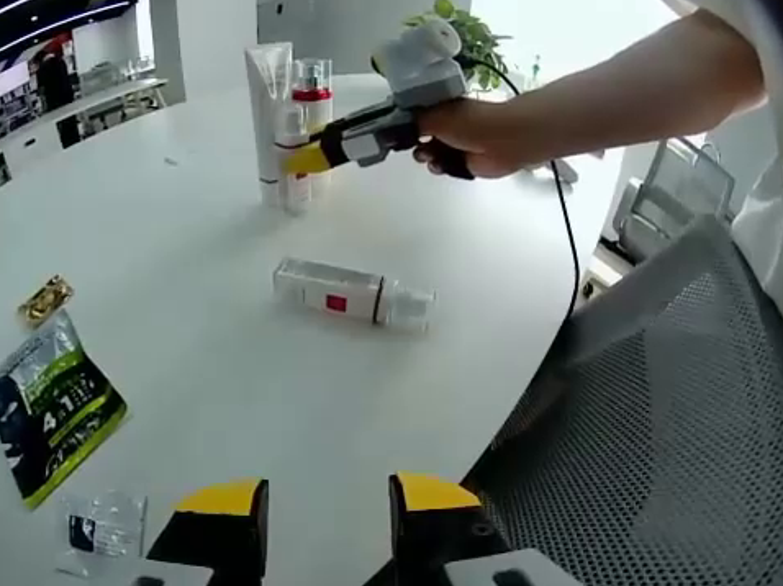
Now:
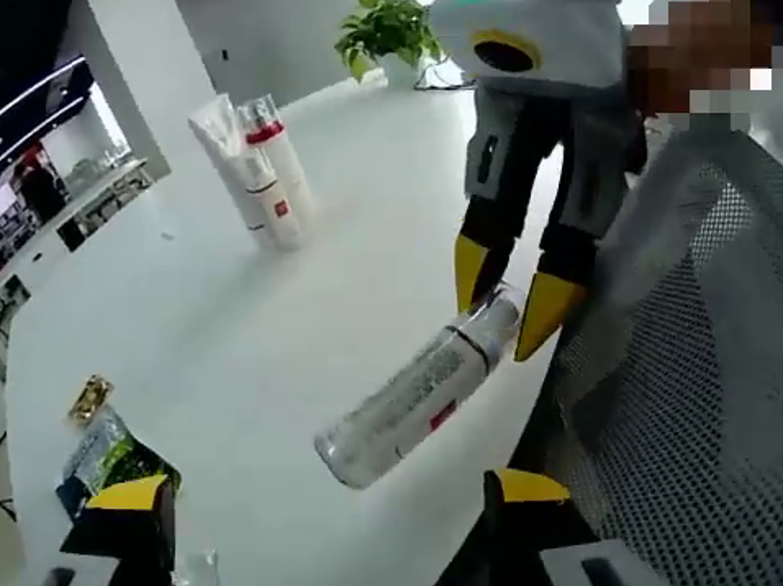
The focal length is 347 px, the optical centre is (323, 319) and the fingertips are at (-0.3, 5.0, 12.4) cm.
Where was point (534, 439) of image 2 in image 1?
[471, 477]
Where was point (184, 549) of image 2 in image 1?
[108, 483]
